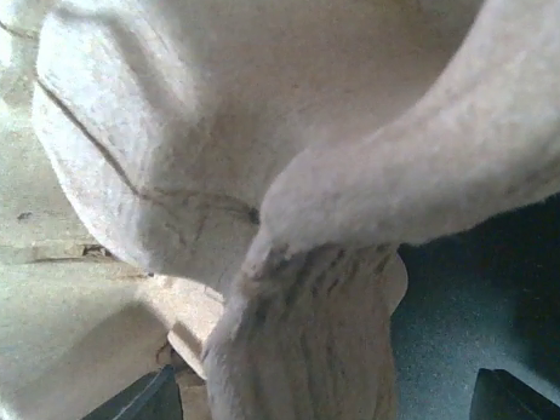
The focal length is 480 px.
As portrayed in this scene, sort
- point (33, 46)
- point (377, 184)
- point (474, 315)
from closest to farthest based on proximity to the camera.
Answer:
point (377, 184) → point (33, 46) → point (474, 315)

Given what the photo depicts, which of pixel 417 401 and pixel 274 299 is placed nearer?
pixel 274 299

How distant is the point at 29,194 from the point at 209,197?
0.059 metres

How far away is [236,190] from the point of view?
0.063 metres

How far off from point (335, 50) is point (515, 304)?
0.070 metres

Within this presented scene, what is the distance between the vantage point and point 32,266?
0.115 meters

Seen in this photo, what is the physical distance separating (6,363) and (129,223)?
82 millimetres

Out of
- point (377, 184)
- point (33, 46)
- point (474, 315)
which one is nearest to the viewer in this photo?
point (377, 184)

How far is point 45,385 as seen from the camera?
12.5 centimetres

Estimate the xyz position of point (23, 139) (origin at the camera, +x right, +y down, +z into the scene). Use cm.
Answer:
(-5.0, -1.4, 9.7)

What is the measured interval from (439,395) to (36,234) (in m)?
0.104

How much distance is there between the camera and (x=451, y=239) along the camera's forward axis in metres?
0.108

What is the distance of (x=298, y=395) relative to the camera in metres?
0.069

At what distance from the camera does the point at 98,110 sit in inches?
2.50

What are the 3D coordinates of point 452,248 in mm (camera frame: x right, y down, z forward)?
(40, 9, 108)

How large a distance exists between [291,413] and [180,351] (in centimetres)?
6.8

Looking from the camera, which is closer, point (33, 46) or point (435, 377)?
point (33, 46)

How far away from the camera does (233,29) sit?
0.061 m

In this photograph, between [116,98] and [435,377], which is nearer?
[116,98]

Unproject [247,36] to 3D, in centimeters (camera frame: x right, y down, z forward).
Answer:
(-0.4, -2.2, 6.1)

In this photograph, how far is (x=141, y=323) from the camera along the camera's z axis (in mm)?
135

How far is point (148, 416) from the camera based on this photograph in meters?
0.076
